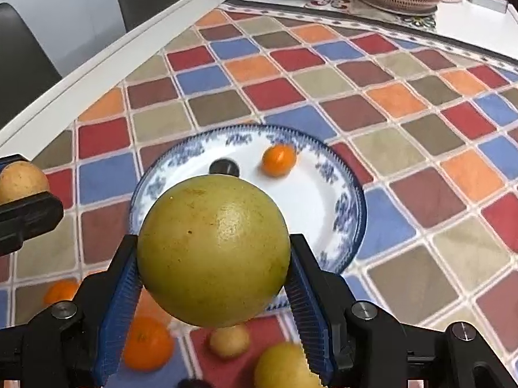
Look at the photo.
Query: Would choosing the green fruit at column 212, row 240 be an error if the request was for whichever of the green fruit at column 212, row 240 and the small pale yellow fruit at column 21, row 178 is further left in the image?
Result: yes
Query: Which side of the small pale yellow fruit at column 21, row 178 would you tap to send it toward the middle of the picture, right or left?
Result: left
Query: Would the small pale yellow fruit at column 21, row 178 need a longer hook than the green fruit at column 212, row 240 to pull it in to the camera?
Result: yes
